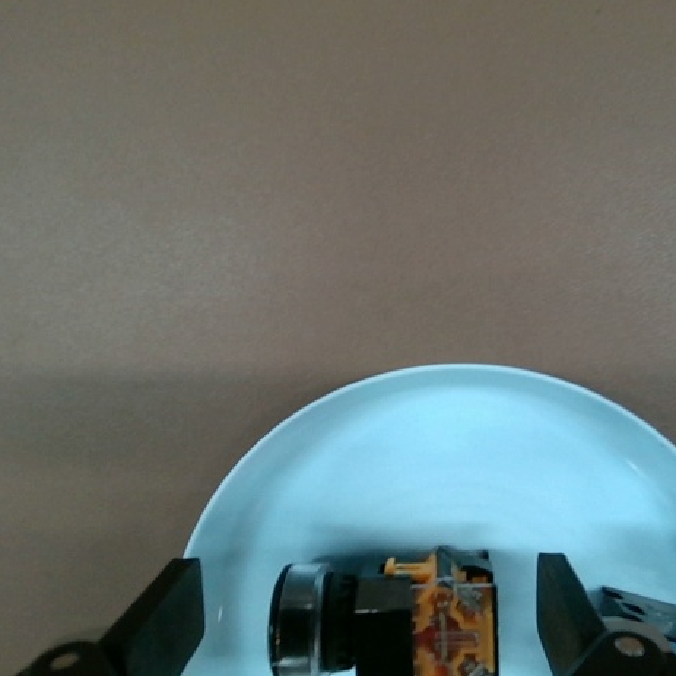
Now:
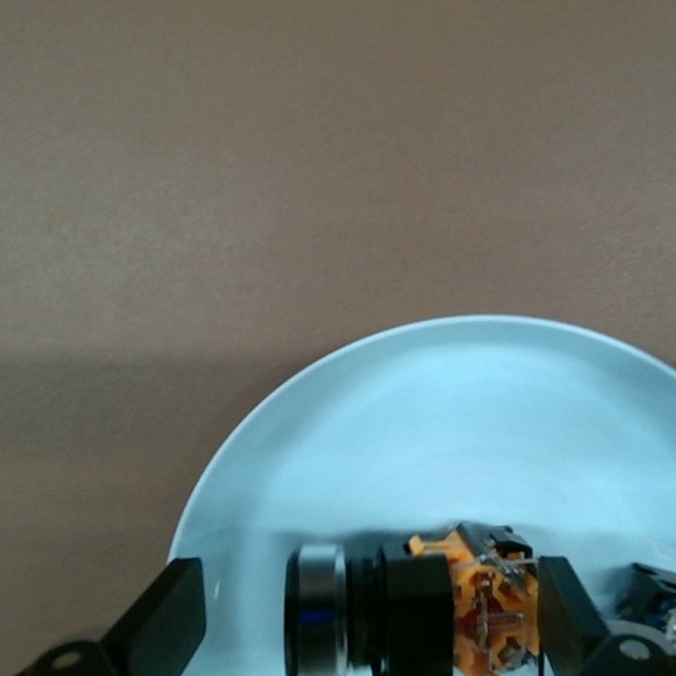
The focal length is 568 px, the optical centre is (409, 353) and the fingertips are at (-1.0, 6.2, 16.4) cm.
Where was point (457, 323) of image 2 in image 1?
[433, 370]
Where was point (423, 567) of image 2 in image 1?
[388, 586]
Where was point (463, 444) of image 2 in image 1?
[440, 476]
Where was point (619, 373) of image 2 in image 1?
[581, 412]
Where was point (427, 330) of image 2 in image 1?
[406, 377]
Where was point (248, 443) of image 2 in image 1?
[253, 471]
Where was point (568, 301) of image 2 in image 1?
[536, 346]
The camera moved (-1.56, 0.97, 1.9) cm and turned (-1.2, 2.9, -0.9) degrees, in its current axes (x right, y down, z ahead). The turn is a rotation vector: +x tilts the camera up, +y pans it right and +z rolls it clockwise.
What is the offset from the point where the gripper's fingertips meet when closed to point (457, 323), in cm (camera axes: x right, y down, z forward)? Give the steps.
Same point in image 1: (433, 370)
Lens distortion: small
Corrected for the turn = (433, 370) rotated by (1.2, -2.9, 0.9) degrees = (404, 358)
Shift in x = 404 − 457 = -53 px
Pixels from centre = 404 − 409 = -5 px
Depth = (focal length × move right − pixels from centre × move ahead) / shift = (568 × (-1.56) − (-5) × 1.9) / (-53) = (-886.08 − (-9.5)) / (-53) = -876.58 / (-53) = 16.5 cm
Right of the camera = (x − centre x) × depth / focal length = (457 − 409) × 16.5 / 568 = 1.4 cm
Down from the camera = (y − centre y) × depth / focal length = (323 − 353) × 16.5 / 568 = -0.9 cm
Offset = (right, down, depth) − fingertips = (1.4, -0.9, 16.5) − (-1.0, 6.2, 16.4) = (2.4, -7.1, 0.1) cm
Would the fingertips close on that exact spot? no
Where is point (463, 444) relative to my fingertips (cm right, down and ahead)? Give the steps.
Same point in image 1: (440, 476)
Lens distortion: small
Corrected for the turn = (440, 476) rotated by (1.2, -2.9, 0.9) degrees = (409, 464)
Shift in x = 409 − 463 = -54 px
Pixels from centre = 409 − 409 = 0 px
Depth = (focal length × move right − pixels from centre × move ahead) / shift = (568 × (-1.56) − 0 × 1.9) / (-54) = (-886.08 − 0) / (-54) = -886.08 / (-54) = 16.4 cm
Right of the camera = (x − centre x) × depth / focal length = (463 − 409) × 16.4 / 568 = 1.6 cm
Down from the camera = (y − centre y) × depth / focal length = (444 − 353) × 16.4 / 568 = 2.6 cm
Offset = (right, down, depth) − fingertips = (1.6, 2.6, 16.4) − (-1.0, 6.2, 16.4) = (2.6, -3.6, 0.0) cm
Would the fingertips close on that exact spot? no
